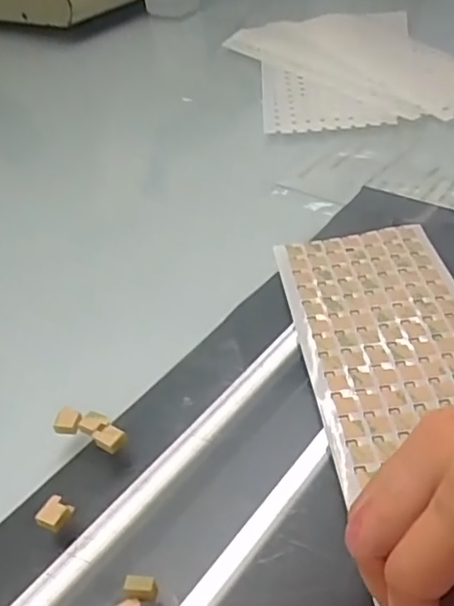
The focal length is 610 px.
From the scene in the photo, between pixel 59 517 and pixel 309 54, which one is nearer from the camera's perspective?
pixel 59 517

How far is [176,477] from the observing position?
102.6 centimetres

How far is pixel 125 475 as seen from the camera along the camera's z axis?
1014 mm

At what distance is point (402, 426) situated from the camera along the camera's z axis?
271 millimetres

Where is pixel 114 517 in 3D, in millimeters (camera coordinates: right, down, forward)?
(-186, 353, 993)

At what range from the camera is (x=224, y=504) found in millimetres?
1040

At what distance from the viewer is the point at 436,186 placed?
43.9cm

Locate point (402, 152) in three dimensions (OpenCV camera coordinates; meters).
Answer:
(0.133, -0.113, 0.472)

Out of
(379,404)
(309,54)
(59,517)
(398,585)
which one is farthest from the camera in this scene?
(309,54)

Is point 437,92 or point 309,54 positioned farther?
point 309,54

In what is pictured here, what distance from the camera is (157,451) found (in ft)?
3.36

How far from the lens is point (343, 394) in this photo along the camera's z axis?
29.0 centimetres

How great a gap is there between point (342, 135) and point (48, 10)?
43.1 centimetres

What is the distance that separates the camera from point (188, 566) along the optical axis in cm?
100.8

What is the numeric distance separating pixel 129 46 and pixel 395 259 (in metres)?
0.58

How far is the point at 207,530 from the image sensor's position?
40.57 inches

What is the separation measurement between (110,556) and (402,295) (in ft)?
2.68

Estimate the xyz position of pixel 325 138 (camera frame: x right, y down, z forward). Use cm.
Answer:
(7.9, -13.0, 50.3)

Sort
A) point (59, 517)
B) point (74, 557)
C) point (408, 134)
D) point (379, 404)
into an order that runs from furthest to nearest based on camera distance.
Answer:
point (74, 557), point (408, 134), point (379, 404), point (59, 517)

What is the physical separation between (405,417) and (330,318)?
78mm

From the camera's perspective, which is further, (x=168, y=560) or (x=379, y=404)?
(x=168, y=560)

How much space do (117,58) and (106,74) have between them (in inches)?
1.48

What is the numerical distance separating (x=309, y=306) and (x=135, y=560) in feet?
2.64
